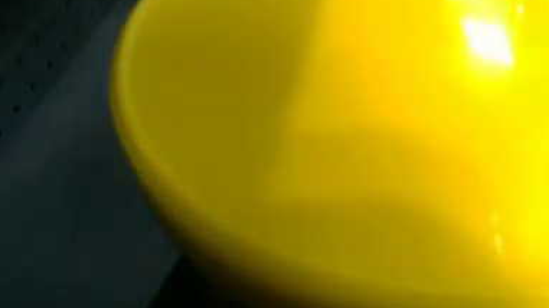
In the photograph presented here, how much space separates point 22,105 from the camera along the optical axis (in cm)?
37.7

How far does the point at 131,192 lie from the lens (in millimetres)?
328

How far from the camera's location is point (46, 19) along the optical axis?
40.7 centimetres

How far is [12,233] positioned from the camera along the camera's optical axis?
0.309 m

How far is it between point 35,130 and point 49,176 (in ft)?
0.173

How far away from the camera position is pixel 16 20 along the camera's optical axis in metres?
0.375

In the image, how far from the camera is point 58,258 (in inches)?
11.60

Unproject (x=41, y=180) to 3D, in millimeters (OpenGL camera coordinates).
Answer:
(-159, -20, -340)

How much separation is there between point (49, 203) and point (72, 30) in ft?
0.594

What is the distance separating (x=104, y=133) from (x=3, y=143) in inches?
2.67

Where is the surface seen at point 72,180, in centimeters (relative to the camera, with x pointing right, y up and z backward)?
(-13.7, -2.0, -33.8)

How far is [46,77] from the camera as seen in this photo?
40.5 centimetres

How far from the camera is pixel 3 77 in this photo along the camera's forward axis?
1.186 feet

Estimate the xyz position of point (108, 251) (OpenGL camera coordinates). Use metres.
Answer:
(-0.101, -0.061, -0.297)

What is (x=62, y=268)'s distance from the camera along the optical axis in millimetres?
290
